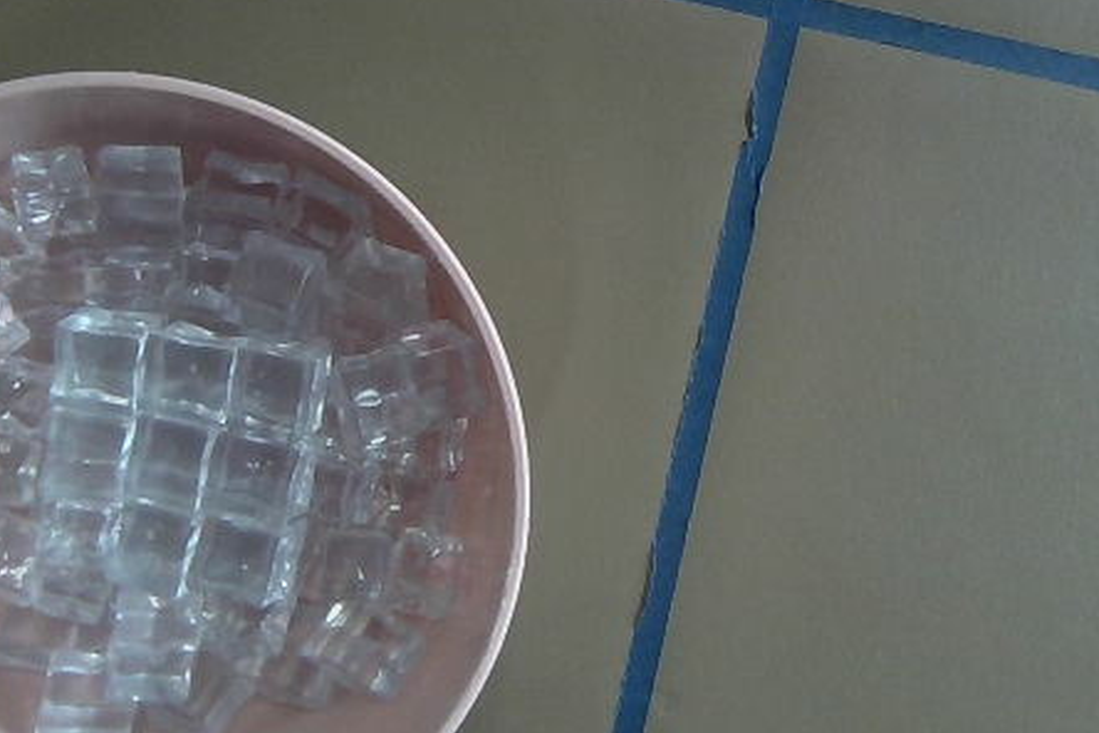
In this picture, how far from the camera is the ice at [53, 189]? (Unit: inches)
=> It's 12.3 in away.
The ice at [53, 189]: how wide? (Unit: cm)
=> 2.0 cm or so.
